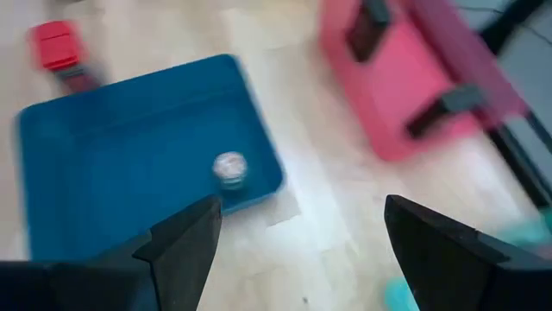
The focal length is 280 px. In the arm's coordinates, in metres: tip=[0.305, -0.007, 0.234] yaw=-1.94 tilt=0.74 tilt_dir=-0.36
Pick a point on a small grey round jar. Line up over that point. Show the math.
Small grey round jar: pixel (229, 168)
Where the gripper would land: (287, 247)
Error right in the image ≈ -0.064 m
Error up in the image ≈ 0.076 m
Image right, in the arm's axes = (cos(yaw), sin(yaw)) = (cos(-1.94), sin(-1.94)) = (-0.361, -0.933)
Image up, in the arm's axes = (-sin(yaw), cos(yaw)) = (0.933, -0.361)
Move = error right · image right + error up · image up = -0.064 · (-0.361, -0.933) + 0.076 · (0.933, -0.361) = (0.094, 0.032) m
Goal = tip + move = (0.305, -0.007) + (0.094, 0.032) = (0.399, 0.025) m
Distance to move = √(0.094² + 0.032²) = 0.099 m
Lined up before the move (within 0.02 m)? 0.099 ≥ 0.02, so no
